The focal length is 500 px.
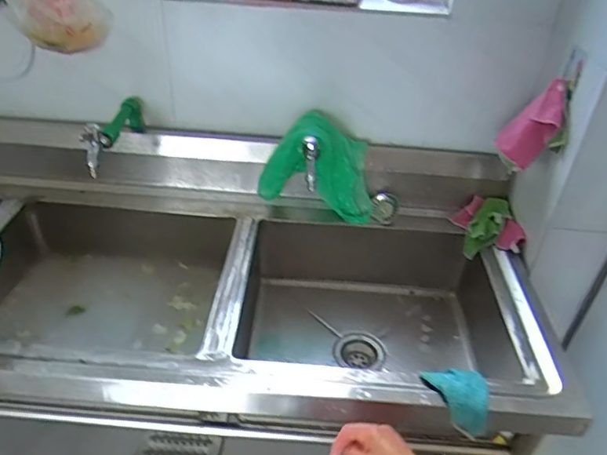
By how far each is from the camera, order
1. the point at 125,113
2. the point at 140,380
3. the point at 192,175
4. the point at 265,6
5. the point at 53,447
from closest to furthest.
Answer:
the point at 140,380 < the point at 265,6 < the point at 125,113 < the point at 192,175 < the point at 53,447

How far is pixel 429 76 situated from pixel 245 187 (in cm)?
47.6

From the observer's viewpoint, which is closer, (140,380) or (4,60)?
(140,380)

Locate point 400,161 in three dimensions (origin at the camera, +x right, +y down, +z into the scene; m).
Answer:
(0.214, -0.145, 1.099)

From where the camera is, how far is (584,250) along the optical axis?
93.8cm

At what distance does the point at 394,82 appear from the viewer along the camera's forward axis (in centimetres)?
108.3

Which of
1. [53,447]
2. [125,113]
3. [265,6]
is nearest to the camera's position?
[265,6]

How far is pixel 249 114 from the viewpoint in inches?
45.91

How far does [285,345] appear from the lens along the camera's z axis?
108.9 cm

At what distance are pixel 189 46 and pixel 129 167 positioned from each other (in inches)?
12.09

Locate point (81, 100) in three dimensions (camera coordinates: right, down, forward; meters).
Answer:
(-0.483, -0.275, 1.079)

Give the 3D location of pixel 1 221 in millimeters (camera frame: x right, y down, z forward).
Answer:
(-635, -12, 1046)

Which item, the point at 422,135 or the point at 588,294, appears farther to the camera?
the point at 422,135

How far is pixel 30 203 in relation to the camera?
1116 millimetres

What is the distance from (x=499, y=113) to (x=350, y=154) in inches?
13.05

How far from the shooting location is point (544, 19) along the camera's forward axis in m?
0.74

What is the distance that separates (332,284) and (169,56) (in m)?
0.62

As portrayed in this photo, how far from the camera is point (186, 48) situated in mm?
1025

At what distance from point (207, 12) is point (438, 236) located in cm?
67.2

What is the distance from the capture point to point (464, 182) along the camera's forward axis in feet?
3.65

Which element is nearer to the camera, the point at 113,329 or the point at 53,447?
the point at 113,329

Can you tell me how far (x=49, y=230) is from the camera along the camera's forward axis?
1.15 m

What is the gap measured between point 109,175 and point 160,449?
2.614ft
